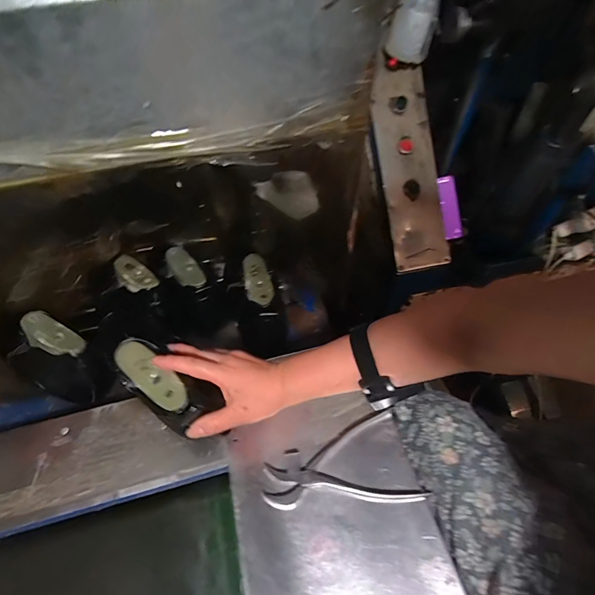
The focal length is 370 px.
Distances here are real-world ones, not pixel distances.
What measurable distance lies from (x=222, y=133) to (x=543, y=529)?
529mm

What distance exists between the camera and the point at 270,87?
0.347m

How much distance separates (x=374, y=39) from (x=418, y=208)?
0.533m

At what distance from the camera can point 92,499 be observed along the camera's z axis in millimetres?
454

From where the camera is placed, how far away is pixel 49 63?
28.9 cm

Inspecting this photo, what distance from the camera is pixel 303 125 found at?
39.0cm

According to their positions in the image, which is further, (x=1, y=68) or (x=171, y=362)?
(x=171, y=362)

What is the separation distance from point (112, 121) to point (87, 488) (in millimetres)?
431

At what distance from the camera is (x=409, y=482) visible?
1.444 feet

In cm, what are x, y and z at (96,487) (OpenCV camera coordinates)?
(-25.3, 23.9, 46.0)

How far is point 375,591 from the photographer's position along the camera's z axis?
38.7 centimetres

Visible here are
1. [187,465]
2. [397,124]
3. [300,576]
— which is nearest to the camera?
[300,576]

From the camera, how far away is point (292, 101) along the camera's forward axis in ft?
1.193

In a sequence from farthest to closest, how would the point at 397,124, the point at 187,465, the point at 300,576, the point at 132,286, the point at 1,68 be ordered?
the point at 397,124
the point at 132,286
the point at 187,465
the point at 300,576
the point at 1,68

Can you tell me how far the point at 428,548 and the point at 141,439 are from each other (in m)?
0.374

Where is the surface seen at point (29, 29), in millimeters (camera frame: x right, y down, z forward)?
(-196, -195, 267)

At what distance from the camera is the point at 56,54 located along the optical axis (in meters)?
0.285

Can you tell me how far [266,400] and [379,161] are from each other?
1.978 ft

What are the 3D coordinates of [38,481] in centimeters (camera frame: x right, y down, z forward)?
(-33.0, 23.5, 46.7)

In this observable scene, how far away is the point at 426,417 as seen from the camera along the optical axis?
17.85 inches

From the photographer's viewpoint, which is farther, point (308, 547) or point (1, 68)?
point (308, 547)

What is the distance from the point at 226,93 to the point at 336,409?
1.296 feet

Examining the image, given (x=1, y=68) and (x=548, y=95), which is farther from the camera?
(x=548, y=95)
